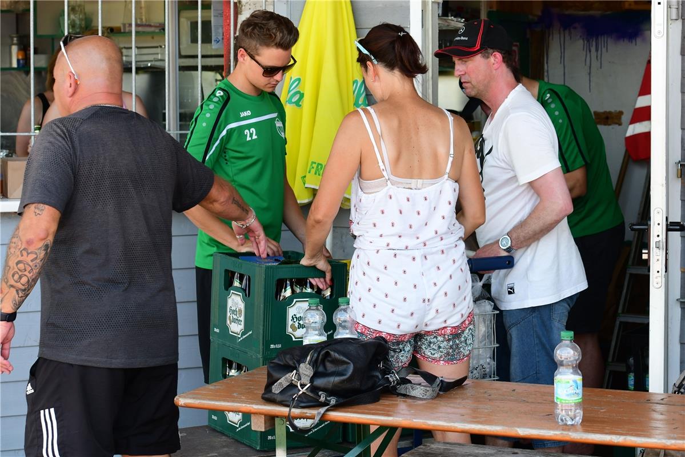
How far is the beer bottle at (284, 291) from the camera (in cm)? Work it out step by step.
Opposite edges: (288, 279), (280, 300)
Physical span ~ 9.7 cm
Apparent span = sqrt((288 - 280)**2 + (300 - 279)**2) = 22 px
Focal length ~ 880 px
Distance from the camera = focal length * physical span / apparent span = 880 * 9.7 / 22 = 388.0 cm
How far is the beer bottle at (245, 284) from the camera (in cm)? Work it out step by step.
Opposite edges: (246, 274), (245, 296)
Physical span ~ 9.4 cm
Apparent span = sqrt((246 - 245)**2 + (296 - 274)**2) = 22 px
Distance from the camera = focal length * physical span / apparent span = 880 * 9.4 / 22 = 376.0 cm
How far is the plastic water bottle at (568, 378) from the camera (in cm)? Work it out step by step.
Opposite edges: (567, 330), (568, 425)
Physical span ~ 26.5 cm
Apparent span = sqrt((568 - 567)**2 + (425 - 330)**2) = 95 px
Distance from the camera = focal length * physical span / apparent span = 880 * 26.5 / 95 = 245.5 cm
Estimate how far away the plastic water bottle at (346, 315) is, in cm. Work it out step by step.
Opposite edges: (343, 297), (345, 337)
Physical span ~ 15.0 cm
Apparent span = sqrt((345 - 343)**2 + (337 - 297)**2) = 40 px
Distance from the camera = focal length * physical span / apparent span = 880 * 15.0 / 40 = 330.0 cm
